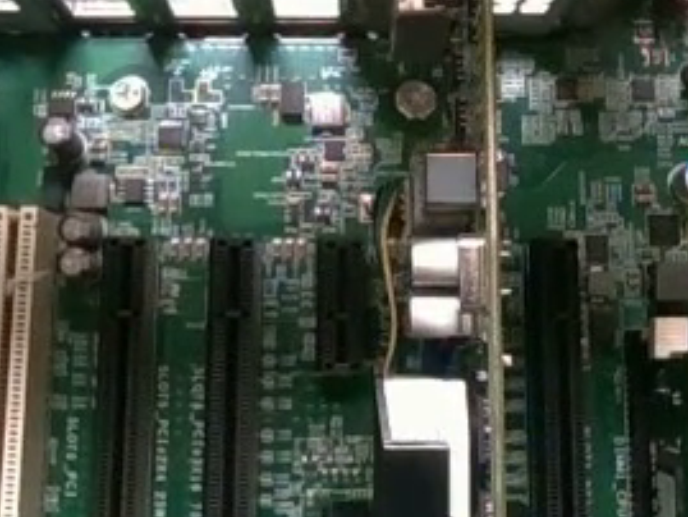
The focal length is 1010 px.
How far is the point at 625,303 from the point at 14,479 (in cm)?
11.9

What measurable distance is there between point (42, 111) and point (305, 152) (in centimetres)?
5.4

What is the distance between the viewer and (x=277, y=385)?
0.198 m

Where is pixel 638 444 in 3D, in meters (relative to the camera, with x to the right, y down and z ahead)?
(0.056, 0.035, 0.195)

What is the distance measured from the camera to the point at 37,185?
0.661 feet

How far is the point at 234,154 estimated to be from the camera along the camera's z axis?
203 mm

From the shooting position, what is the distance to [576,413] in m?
0.195

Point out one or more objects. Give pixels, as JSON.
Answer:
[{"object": "gpu", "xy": [464, 298]}]

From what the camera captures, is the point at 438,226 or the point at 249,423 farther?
the point at 249,423

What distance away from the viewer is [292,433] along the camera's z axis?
19.7 cm

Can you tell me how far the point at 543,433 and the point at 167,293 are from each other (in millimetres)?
77

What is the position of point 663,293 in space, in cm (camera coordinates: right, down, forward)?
(6.2, 0.6, 19.5)

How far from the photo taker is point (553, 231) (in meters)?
0.201

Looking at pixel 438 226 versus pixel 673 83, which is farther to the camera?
pixel 673 83

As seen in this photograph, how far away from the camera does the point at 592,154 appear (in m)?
0.202

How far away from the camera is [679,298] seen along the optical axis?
0.194 meters

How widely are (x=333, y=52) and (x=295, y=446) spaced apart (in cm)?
7.9
